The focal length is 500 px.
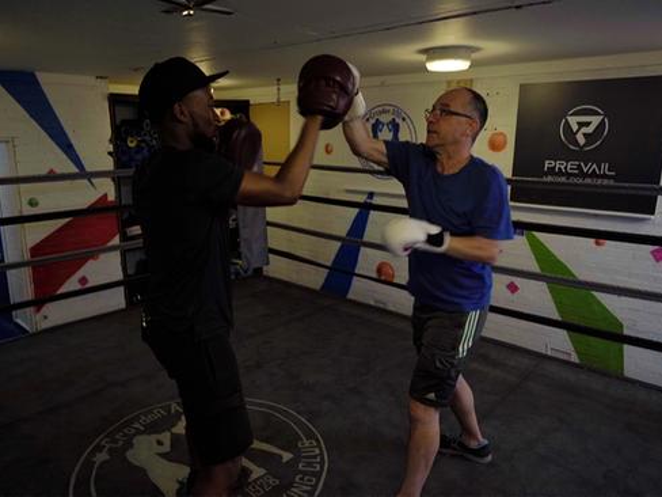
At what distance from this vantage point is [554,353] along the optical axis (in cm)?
368

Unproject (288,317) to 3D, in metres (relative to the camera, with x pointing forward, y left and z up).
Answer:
(3.79, 0.33, -0.52)

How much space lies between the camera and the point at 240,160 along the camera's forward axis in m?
1.58

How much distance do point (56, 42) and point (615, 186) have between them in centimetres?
289

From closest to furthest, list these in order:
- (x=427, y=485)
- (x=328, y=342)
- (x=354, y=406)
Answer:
(x=427, y=485) → (x=354, y=406) → (x=328, y=342)

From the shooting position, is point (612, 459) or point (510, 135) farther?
point (510, 135)

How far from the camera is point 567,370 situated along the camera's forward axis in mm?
2986

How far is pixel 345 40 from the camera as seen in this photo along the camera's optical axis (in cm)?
262

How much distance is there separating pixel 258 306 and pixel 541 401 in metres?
2.21

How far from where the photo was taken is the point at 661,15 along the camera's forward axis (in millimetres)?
1704

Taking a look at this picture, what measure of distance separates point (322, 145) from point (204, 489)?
12.7 ft

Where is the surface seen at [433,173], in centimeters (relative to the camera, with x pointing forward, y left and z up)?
(185, -38, 28)

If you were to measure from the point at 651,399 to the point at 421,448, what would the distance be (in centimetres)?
161

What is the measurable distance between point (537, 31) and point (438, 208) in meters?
1.14

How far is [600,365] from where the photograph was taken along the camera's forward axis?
3.10m

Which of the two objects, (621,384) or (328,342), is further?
(328,342)

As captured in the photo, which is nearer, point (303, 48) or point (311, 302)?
point (303, 48)

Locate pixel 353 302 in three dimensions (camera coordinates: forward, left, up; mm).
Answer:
(4129, -183, -444)

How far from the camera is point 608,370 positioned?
9.70 ft

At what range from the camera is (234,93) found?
5590 millimetres

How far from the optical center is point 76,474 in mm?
1974

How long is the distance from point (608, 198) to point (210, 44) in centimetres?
252

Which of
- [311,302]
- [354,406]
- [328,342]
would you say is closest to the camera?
[354,406]
